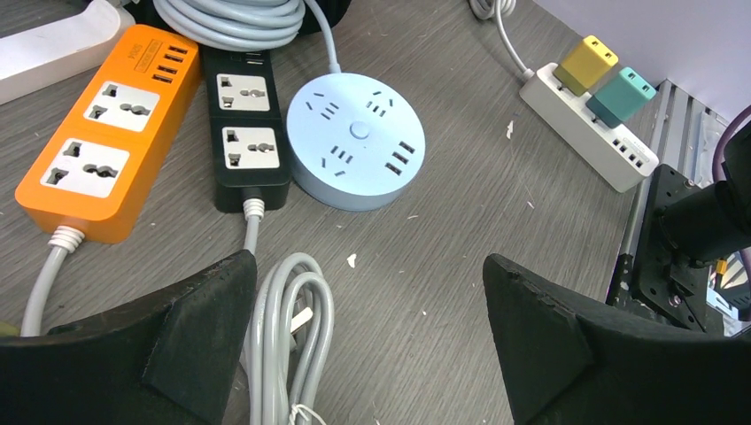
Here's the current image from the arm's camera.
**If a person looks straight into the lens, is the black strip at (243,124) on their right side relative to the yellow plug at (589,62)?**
yes

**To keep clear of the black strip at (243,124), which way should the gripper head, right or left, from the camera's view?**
right

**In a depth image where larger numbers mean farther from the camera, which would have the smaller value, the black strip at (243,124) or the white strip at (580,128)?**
the black strip

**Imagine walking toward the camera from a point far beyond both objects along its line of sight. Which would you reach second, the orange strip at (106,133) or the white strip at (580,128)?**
the orange strip

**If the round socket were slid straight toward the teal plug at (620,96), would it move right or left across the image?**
right

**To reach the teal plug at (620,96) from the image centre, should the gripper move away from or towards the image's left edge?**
away from

